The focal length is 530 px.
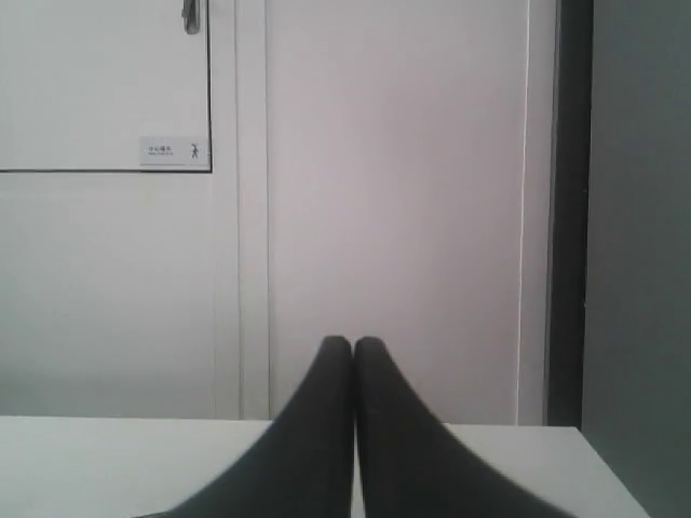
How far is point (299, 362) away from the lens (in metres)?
0.91

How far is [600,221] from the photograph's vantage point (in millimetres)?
682

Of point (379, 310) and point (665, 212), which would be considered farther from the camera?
point (379, 310)

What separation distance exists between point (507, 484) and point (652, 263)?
57.8cm

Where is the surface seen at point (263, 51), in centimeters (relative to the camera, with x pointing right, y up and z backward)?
(-13.7, 31.5, -90.5)

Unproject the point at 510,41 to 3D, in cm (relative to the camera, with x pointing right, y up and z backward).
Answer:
(26.6, 31.6, -86.5)

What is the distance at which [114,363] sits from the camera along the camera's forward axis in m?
0.94

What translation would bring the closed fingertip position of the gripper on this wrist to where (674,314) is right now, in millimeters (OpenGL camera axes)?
(316, -41, -398)

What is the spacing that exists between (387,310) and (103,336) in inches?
19.83

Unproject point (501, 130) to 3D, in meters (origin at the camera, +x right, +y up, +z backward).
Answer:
(0.254, 0.175, -0.869)

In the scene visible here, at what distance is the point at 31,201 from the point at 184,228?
287mm

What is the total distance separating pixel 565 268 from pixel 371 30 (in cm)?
48.9

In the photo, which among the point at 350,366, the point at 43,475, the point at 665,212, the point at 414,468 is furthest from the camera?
the point at 43,475

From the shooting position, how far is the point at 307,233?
90.5cm

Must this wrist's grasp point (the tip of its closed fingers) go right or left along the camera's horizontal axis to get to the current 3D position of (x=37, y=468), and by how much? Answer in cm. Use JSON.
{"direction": "left", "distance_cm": 36.5}

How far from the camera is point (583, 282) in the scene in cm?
74.9

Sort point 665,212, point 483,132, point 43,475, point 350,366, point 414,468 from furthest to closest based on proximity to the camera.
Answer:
point 483,132 > point 43,475 > point 665,212 > point 350,366 > point 414,468

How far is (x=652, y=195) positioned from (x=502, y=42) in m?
0.41

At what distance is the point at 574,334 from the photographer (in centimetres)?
76.3

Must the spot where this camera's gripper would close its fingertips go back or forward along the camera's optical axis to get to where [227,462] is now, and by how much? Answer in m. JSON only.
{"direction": "forward", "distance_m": 0.519}

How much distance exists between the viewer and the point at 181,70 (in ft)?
3.07

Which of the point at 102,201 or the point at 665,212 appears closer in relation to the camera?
the point at 665,212

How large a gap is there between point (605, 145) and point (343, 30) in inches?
18.00

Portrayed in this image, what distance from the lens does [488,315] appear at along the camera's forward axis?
2.854 ft

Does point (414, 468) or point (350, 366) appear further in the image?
point (350, 366)

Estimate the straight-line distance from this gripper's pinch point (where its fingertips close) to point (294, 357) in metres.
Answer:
0.81

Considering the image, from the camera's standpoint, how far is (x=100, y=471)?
24.63 inches
